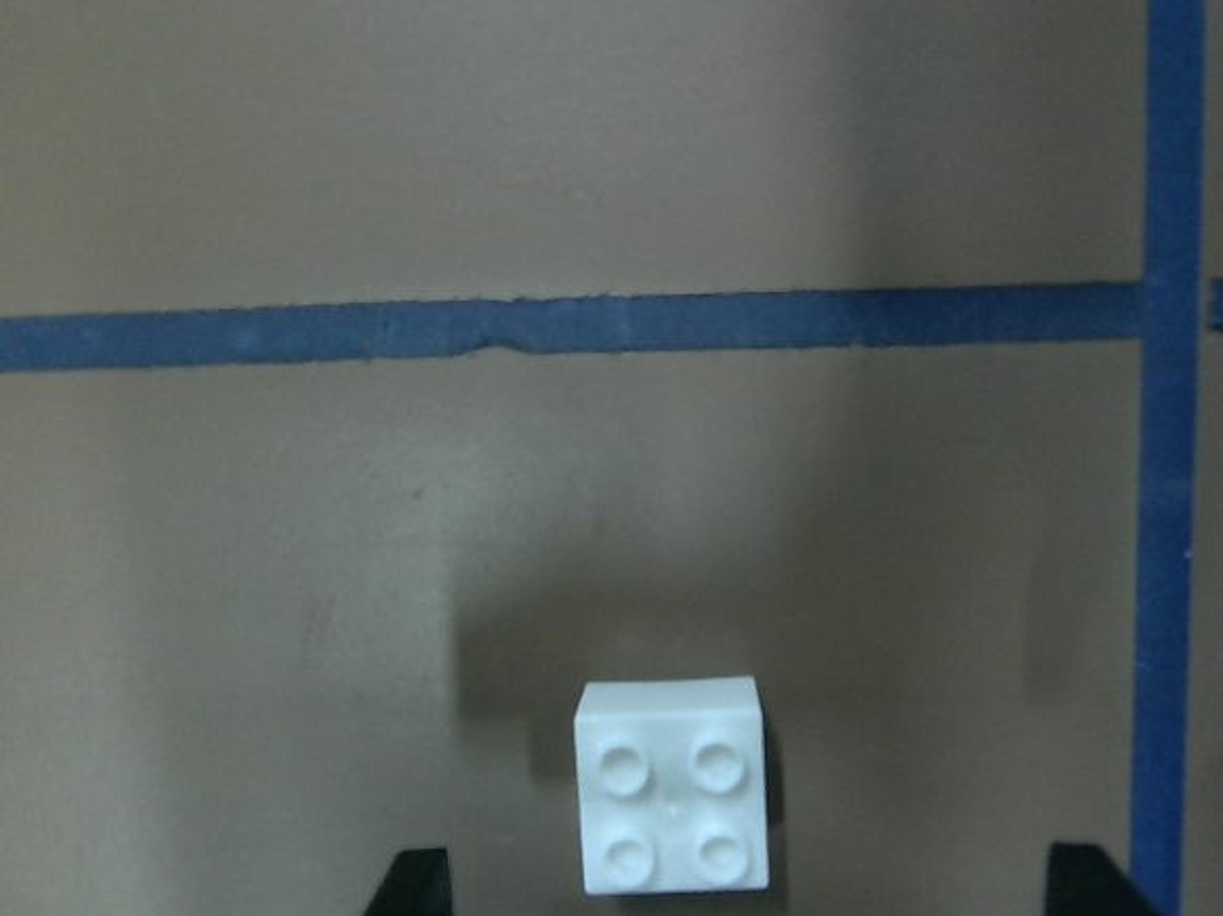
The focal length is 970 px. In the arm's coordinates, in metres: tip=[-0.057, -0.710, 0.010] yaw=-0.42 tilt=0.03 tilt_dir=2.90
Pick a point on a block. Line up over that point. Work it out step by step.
Block: at (669, 755)
Where the gripper would land: (753, 856)
Gap right in the picture ≈ -0.013 m
Gap up in the picture ≈ 0.017 m
Picture right, in the arm's axes = (cos(yaw), sin(yaw)) = (cos(-0.42), sin(-0.42)) = (0.913, -0.408)
Picture up, in the arm's axes = (-sin(yaw), cos(yaw)) = (0.408, 0.913)
Move = gap right * picture right + gap up * picture up = -0.013 * (0.913, -0.408) + 0.017 * (0.408, 0.913) = (-0.005, 0.021) m
Goal = tip + move = (-0.057, -0.710) + (-0.005, 0.021) = (-0.062, -0.689) m
Distance to move = sqrt((-0.005)^2 + 0.021^2) = 0.022 m
Lined up before the move (within 0.02 m)? 0.022 >= 0.02, so no
